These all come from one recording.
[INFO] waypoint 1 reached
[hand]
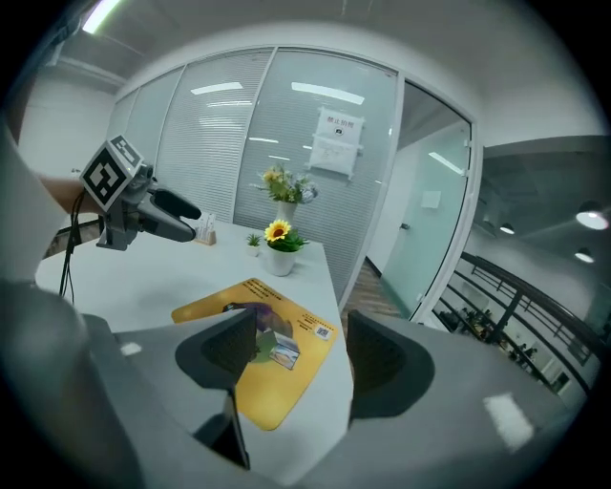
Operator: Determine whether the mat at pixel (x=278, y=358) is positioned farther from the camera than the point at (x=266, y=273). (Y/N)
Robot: N
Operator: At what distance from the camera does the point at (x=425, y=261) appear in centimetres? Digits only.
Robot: 133.5
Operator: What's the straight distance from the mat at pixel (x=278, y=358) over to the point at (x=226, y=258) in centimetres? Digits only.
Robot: 39.6
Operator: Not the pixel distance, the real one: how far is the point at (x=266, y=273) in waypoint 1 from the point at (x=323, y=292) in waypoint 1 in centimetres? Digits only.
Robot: 19.2
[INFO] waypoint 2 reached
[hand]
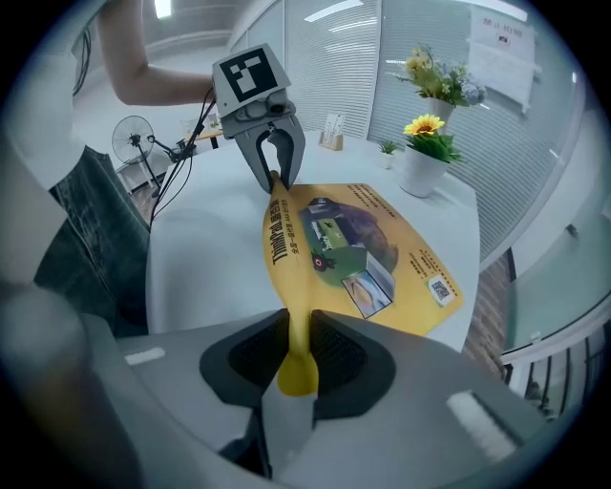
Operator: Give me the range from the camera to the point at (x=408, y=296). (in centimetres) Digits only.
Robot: 12.9
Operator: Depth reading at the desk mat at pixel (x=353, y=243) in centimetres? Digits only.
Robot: 18.0
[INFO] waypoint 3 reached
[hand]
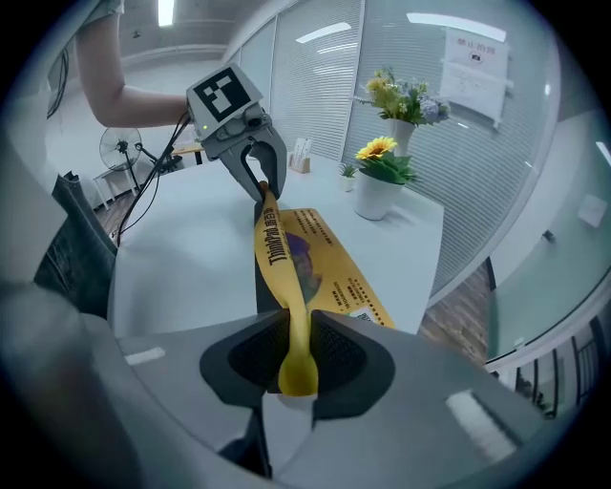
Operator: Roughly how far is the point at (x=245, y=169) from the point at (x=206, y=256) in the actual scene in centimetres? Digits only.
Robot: 14.4
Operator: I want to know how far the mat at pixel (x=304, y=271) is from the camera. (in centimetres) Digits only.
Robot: 19.5
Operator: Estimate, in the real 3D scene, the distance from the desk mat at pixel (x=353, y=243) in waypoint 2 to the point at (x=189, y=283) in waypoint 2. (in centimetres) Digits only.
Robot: 20.9
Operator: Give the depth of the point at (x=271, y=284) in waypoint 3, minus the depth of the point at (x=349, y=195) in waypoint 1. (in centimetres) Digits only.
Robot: -86.5
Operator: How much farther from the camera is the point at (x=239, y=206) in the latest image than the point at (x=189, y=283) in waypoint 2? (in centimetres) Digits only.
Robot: 17.1
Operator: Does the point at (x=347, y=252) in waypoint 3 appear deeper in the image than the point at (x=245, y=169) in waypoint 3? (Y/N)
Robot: Y
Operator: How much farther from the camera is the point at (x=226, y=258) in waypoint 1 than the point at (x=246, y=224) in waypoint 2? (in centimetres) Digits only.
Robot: 28.3
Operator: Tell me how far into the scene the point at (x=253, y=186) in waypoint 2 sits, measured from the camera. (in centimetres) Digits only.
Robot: 28.5
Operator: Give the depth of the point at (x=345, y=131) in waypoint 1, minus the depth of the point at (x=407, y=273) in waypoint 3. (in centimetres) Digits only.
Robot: 65.1
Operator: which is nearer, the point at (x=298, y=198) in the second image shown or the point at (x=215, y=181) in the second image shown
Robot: point at (x=298, y=198) in the second image shown
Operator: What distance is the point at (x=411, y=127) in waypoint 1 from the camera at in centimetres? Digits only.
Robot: 164.4
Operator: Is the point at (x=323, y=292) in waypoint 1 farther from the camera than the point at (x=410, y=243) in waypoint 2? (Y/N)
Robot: Y
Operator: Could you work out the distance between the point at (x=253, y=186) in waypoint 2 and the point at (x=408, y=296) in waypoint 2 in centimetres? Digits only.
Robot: 32.0
